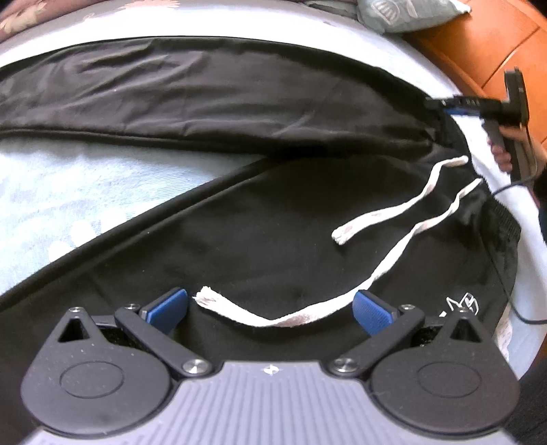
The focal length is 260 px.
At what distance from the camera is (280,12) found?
0.425 metres

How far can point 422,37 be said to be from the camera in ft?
1.891

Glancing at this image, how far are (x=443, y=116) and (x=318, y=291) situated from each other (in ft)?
1.173

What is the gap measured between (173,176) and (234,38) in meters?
0.245

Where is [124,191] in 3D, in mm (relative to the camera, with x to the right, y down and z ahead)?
(-106, -29, 164)

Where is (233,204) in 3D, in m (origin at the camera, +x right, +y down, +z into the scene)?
(-0.025, -0.018, 0.174)

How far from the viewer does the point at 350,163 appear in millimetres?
207

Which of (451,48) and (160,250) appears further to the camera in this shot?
(451,48)

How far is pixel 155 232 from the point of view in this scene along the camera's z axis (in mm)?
151

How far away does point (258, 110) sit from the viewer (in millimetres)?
223

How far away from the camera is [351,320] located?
0.517ft

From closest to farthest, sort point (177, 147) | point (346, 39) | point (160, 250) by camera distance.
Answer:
point (160, 250) → point (177, 147) → point (346, 39)

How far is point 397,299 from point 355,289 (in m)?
0.040

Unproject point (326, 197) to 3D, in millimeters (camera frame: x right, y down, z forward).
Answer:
(44, -25, 194)

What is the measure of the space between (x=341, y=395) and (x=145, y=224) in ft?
0.478

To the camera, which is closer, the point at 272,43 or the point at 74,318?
the point at 74,318

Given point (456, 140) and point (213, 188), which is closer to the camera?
point (213, 188)

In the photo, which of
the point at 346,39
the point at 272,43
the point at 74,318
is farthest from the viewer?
the point at 346,39

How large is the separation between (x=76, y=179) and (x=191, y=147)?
0.100 m

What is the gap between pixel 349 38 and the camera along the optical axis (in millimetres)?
430

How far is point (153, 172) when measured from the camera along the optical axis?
175mm

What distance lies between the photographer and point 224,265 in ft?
0.512

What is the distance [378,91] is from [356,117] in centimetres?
10.7
